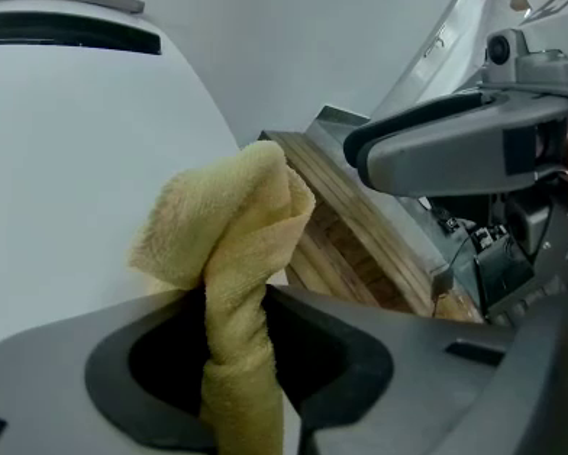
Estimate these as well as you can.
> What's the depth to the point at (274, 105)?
Seen from the camera, the point at (274, 105) lies at a depth of 83.0 cm.
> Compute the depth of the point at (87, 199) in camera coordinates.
Measured from the camera, the point at (87, 199) is 10.2 cm away.
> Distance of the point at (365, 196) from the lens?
The distance between the lens and the point at (365, 196) is 109.8 cm.
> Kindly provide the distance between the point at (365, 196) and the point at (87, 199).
The estimated distance from the point at (87, 199) to the point at (365, 196) is 113.8 cm.
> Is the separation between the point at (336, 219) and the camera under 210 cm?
yes
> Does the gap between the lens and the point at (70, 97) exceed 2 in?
yes
